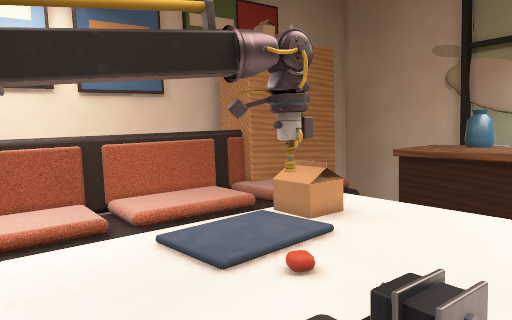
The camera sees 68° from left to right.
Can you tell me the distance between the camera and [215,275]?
0.633 meters

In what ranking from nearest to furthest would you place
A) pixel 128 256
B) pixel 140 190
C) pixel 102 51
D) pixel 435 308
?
pixel 435 308
pixel 102 51
pixel 128 256
pixel 140 190

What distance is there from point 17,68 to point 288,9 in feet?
12.340

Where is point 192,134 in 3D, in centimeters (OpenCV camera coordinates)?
(-46.3, -18.6, 278.9)

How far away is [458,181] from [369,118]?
75.27 inches

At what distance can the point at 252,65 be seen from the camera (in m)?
0.562

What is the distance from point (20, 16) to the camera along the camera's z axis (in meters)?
2.486

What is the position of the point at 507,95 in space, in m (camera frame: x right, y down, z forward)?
(2.017, -0.517, 3.070)

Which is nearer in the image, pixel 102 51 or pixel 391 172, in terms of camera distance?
pixel 102 51

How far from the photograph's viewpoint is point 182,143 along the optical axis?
2719 mm

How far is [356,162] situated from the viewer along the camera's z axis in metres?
4.381

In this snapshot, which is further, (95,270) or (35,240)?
(35,240)

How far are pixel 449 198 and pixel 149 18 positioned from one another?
2525mm

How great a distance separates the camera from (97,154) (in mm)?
2401

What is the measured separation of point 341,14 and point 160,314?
172.41 inches

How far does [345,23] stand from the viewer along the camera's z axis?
14.245ft

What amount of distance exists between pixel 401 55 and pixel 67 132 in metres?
3.116

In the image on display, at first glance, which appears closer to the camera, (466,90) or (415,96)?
(466,90)

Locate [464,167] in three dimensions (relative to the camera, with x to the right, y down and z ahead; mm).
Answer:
(1270, 46, 2332)

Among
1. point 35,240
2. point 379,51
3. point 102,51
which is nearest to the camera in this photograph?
point 102,51

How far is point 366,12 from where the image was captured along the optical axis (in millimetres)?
4105

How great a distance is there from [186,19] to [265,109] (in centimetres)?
101.7

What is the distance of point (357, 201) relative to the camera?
1.173m
